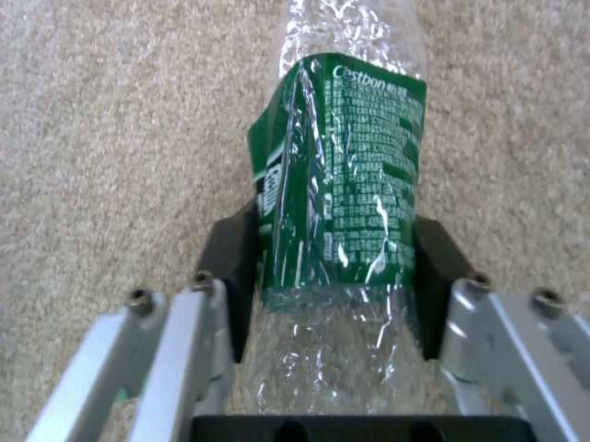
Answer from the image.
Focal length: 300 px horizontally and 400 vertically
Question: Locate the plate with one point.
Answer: Plate not visible.

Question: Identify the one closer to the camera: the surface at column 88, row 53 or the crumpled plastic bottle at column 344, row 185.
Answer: The crumpled plastic bottle at column 344, row 185.

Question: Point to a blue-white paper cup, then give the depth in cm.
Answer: Not in frame.

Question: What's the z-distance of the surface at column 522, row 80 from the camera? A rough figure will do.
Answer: 14 cm.

